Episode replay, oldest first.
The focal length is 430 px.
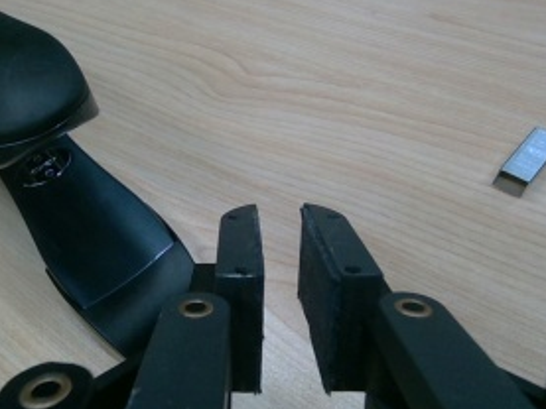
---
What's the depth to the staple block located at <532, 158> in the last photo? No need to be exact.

Roughly 19 cm

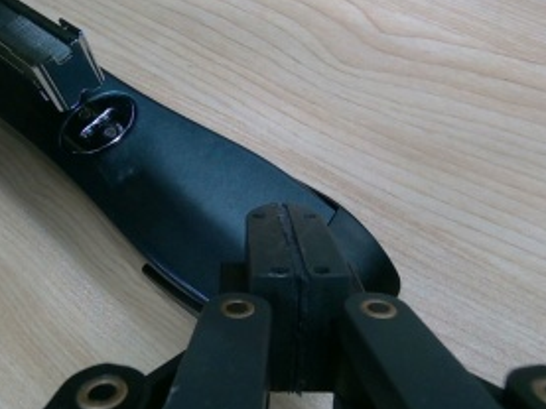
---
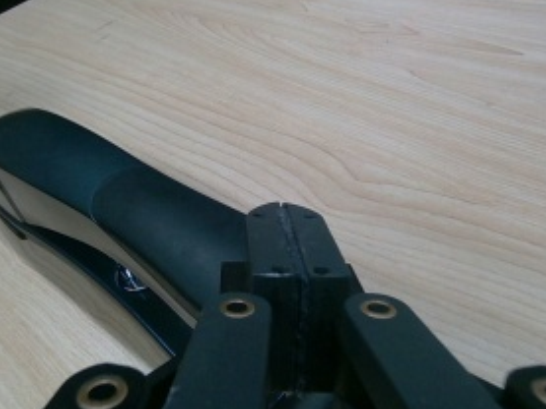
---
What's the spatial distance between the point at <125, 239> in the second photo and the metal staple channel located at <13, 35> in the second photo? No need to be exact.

Roughly 7 cm

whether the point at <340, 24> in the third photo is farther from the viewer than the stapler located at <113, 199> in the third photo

Yes

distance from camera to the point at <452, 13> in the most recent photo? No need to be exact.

Roughly 35 cm

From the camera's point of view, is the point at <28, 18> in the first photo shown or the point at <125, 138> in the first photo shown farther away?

The point at <28, 18> in the first photo shown

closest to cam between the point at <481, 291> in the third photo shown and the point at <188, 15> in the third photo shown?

The point at <481, 291> in the third photo shown

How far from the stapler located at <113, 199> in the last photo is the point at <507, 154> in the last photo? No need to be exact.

Roughly 21 cm

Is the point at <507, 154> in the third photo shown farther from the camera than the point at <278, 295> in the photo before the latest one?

Yes

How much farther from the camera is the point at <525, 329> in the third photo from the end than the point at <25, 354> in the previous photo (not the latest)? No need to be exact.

4 cm

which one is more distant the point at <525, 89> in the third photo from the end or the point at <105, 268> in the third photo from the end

The point at <525, 89> in the third photo from the end

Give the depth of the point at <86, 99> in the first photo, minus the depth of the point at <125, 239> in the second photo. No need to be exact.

-4 cm

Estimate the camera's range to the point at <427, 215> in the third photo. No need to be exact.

Roughly 22 cm

